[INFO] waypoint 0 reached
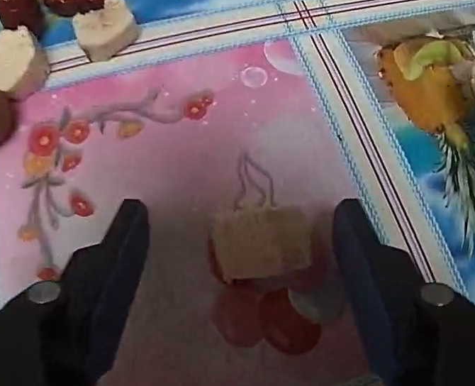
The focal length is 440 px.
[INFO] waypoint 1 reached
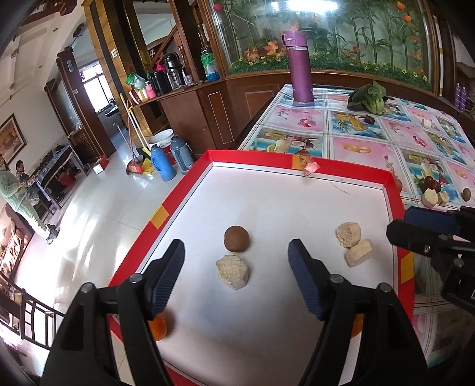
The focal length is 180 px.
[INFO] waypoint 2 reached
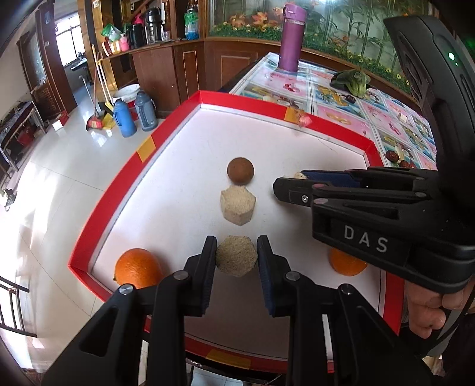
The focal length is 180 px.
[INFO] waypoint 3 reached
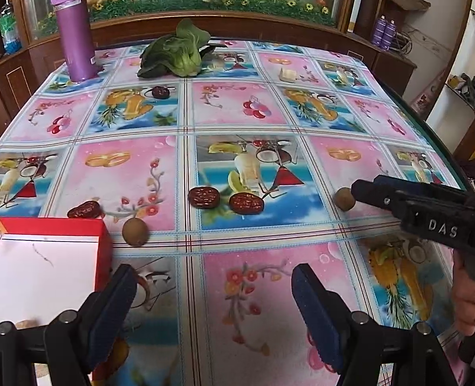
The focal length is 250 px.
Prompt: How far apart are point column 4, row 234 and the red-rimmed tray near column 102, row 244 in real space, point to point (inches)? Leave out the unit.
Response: 5.0

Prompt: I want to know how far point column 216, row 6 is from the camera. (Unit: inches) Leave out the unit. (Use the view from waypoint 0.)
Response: 6.7

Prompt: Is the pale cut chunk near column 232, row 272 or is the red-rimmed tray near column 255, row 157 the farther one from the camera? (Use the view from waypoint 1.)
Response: red-rimmed tray

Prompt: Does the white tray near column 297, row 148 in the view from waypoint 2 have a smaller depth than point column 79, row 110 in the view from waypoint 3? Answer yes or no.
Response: yes

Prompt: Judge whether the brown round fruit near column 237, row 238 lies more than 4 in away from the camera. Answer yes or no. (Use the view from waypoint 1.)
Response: yes

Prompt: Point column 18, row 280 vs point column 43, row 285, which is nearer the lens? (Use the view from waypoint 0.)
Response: point column 43, row 285

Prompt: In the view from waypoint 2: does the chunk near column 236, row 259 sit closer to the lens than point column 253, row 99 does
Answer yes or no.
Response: yes

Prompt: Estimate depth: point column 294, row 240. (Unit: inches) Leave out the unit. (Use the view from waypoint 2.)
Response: 5.4

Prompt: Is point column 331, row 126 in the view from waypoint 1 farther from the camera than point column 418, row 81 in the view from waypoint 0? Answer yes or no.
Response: yes

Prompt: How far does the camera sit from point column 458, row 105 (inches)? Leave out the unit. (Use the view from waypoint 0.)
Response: 6.1

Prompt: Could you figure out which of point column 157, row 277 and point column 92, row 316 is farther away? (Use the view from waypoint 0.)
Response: point column 157, row 277

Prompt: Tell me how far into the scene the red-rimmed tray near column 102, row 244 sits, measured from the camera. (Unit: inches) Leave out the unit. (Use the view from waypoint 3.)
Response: 5.8

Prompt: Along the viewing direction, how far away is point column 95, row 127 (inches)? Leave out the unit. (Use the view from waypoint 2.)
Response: 58.6

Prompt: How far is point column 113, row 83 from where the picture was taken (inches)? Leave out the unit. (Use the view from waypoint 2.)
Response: 51.3

